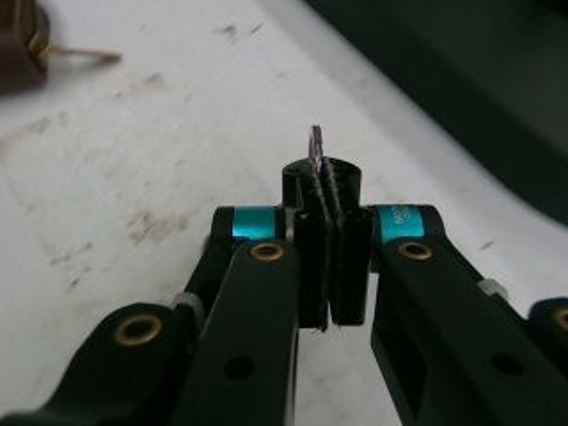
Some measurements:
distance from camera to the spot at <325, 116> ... 18 centimeters
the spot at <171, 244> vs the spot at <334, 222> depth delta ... 5 centimeters
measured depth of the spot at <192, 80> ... 18 centimeters
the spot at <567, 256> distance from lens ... 15 centimeters
